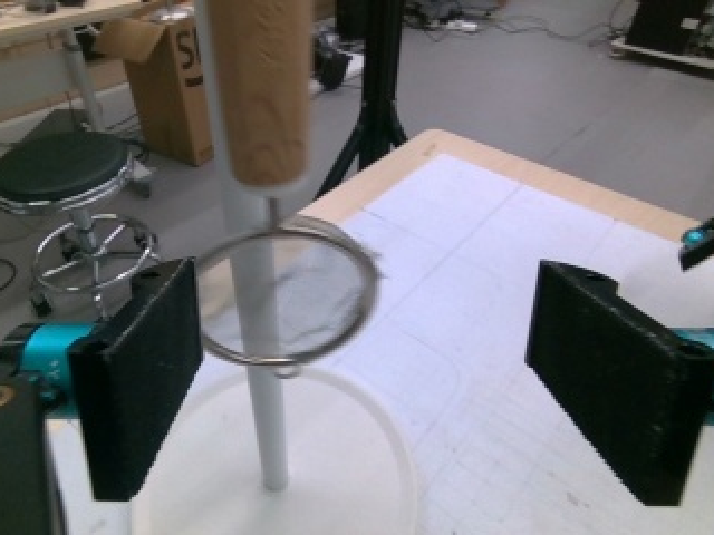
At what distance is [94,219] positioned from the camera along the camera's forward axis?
143.1cm

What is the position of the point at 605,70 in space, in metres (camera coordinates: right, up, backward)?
(1.456, 1.162, -2.957)

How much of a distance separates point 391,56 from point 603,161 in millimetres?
1173

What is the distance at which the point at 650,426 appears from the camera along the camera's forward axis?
73 mm

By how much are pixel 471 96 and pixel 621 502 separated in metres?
2.507

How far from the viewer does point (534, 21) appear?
363.0 cm

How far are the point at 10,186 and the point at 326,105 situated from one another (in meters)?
1.668

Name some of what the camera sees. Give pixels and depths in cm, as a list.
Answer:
- wooden handle (259, 90): 14.7 cm

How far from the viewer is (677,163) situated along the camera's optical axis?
215.4 centimetres

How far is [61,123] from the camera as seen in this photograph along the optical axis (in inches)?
85.13

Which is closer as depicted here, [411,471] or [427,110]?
[411,471]

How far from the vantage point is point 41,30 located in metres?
1.223

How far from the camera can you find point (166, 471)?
35.1 cm

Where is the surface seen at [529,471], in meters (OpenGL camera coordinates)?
(0.133, -0.159, -0.386)

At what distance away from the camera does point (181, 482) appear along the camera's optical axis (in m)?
0.346

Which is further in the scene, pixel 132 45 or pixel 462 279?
pixel 132 45

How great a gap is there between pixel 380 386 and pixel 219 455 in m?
0.148

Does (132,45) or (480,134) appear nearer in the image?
(132,45)
